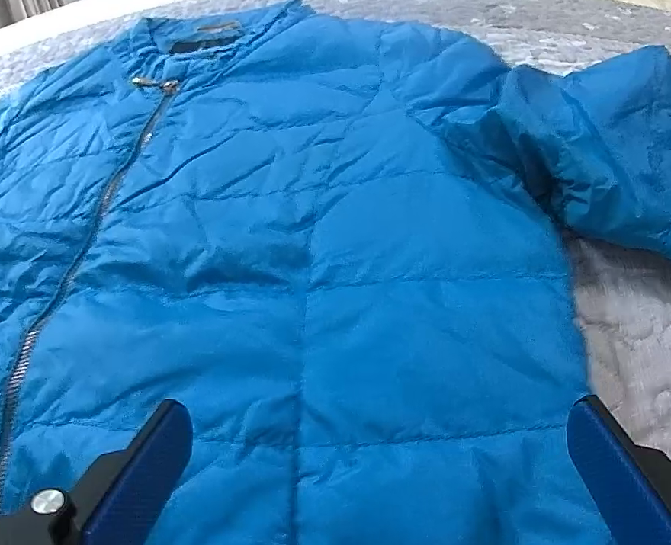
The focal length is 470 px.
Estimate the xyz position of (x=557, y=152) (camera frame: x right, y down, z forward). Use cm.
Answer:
(10.0, -5.5, 19.2)

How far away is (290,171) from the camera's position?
24.3 centimetres

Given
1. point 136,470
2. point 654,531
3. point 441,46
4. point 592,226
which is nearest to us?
point 654,531

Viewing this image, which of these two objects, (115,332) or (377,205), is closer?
(115,332)

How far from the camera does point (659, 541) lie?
0.183 feet

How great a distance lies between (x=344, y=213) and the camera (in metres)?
0.213

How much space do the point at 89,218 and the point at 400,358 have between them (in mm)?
193

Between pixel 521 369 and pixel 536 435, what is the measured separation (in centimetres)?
2.5

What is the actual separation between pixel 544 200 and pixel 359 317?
4.32 inches

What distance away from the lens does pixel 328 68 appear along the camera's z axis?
31.0 cm

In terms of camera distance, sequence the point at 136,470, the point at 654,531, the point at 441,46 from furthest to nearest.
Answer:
the point at 441,46, the point at 136,470, the point at 654,531

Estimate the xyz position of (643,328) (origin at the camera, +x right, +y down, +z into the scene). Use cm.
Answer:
(14.0, 2.6, 18.1)

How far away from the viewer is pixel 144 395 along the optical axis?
15.6 centimetres

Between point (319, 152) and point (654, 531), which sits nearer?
point (654, 531)

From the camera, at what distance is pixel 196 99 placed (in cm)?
31.2

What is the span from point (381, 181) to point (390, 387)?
11.0cm

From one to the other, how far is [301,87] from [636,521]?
0.987 ft

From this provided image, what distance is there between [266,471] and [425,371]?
0.063m

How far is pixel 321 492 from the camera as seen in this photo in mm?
134

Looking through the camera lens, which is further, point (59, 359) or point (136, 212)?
point (136, 212)

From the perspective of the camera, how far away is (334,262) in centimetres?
19.4

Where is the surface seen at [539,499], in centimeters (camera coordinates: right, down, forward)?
(6.3, 7.3, 12.6)

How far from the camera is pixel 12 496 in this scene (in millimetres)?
136
